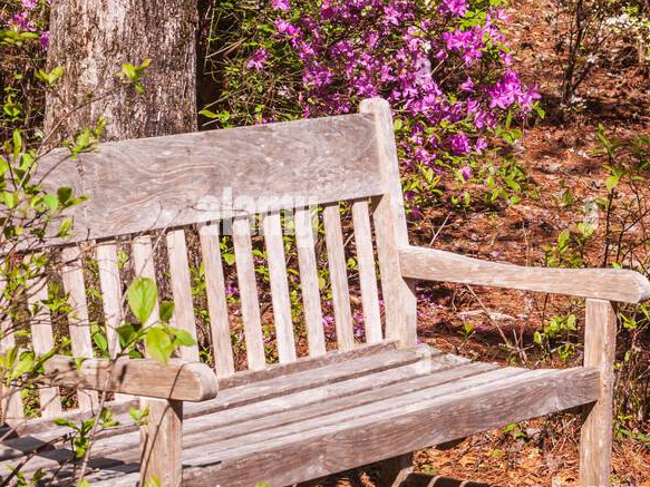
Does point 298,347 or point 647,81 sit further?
point 647,81

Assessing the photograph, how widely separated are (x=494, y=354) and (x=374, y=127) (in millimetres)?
1755

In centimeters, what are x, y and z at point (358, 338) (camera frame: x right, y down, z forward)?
(14, 39, 609)

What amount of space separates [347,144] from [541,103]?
5.30m

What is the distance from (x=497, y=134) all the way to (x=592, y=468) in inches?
124

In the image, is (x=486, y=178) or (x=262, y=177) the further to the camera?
(x=486, y=178)

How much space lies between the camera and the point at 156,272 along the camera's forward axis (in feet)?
15.8

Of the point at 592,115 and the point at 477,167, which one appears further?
the point at 592,115

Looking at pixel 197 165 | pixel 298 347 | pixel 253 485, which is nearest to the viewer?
pixel 253 485

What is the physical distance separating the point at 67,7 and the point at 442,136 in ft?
8.17

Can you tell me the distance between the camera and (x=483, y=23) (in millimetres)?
7124

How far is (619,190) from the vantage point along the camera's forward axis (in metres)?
8.33

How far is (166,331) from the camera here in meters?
2.41

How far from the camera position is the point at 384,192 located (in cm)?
479

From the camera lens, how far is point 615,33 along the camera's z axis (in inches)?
392

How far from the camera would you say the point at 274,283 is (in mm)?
4375

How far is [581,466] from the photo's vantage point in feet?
14.7

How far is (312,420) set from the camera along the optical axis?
12.5 feet

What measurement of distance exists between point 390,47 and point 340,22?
30 cm

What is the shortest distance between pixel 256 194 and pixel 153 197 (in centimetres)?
41

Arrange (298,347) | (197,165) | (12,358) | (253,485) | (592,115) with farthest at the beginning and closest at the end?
(592,115) → (298,347) → (197,165) → (253,485) → (12,358)

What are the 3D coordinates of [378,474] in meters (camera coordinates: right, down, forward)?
(0.18, 0.76, 4.87)

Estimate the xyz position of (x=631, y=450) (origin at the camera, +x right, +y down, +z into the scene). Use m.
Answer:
(1.11, 0.76, 5.45)
